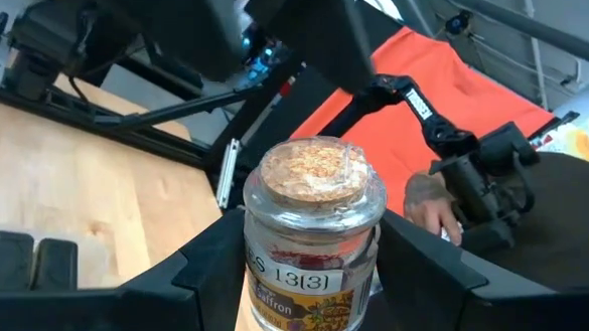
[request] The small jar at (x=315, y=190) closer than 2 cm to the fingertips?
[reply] No
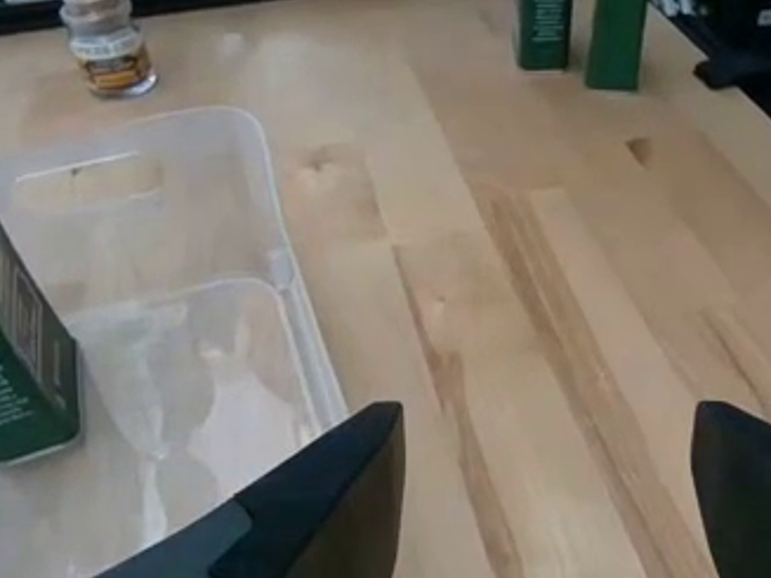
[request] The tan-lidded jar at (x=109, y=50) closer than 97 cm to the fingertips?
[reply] Yes
